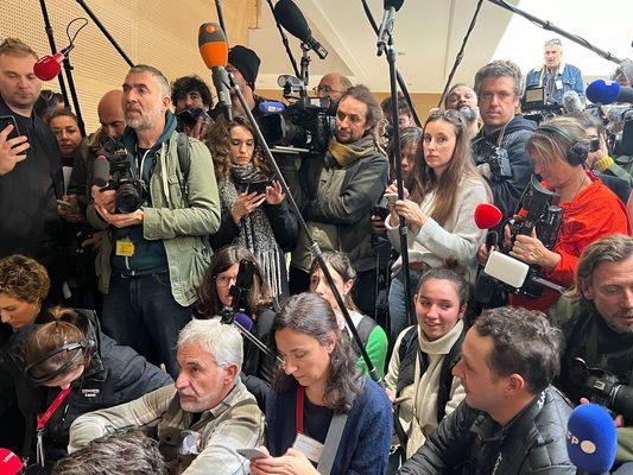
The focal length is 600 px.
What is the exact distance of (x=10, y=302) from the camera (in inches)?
77.7

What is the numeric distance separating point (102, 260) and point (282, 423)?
0.96 metres

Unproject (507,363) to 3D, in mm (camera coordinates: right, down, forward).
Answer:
(409, 271, 1287)

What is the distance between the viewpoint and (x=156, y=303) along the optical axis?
2.03 m

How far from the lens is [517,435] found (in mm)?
1280

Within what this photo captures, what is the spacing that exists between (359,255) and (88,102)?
2365mm

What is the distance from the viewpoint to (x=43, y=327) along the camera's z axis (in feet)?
5.81

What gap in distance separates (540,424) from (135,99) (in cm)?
160

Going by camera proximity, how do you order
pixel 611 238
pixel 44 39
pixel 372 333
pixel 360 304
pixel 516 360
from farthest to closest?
pixel 44 39, pixel 360 304, pixel 372 333, pixel 611 238, pixel 516 360

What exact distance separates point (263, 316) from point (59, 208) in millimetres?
905

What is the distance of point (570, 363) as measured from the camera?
147 cm

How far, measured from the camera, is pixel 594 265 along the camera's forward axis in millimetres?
1570

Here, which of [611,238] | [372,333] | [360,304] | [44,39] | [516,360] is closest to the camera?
[516,360]

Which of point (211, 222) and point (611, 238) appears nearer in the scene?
point (611, 238)

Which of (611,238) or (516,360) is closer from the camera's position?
(516,360)

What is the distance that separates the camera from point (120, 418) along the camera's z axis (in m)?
1.68

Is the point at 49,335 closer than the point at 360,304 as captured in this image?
Yes

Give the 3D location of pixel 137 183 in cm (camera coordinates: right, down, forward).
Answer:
(-59, -18, 199)

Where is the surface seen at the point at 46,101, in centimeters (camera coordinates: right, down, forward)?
(-130, -66, 291)

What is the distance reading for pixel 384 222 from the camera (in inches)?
89.9

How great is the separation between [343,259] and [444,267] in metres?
0.35

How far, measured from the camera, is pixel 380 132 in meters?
2.47

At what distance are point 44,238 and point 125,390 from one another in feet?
2.42
